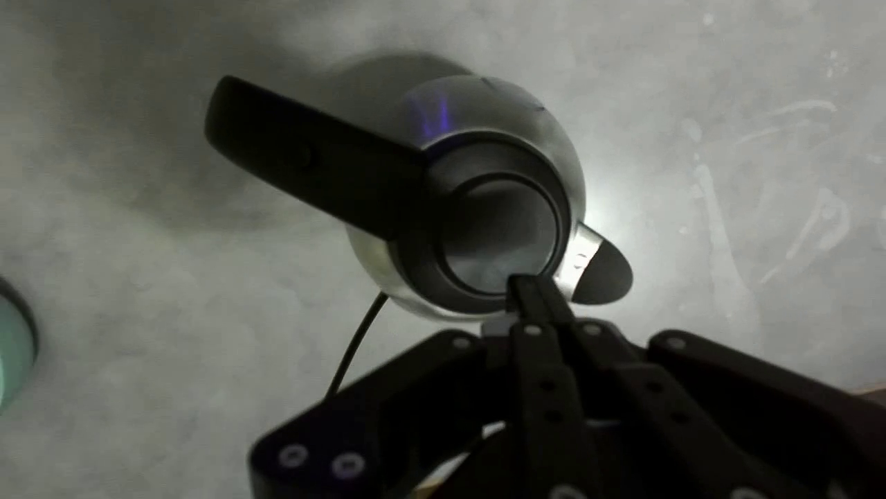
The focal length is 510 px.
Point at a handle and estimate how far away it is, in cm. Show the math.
Position in the image: (351, 172)
Edges: (296, 197), (328, 116)
Size in pixels = sqrt((328 - 296)^2 + (197 - 116)^2) = 87 px
Physical size ≈ 3.6 cm
Distance from the camera = focal length * physical size / size in pixels = 510 * 3.6 / 87 = 21.1 cm
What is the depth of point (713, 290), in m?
0.458
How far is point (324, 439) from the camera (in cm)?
8.9
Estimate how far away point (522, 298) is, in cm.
14.9
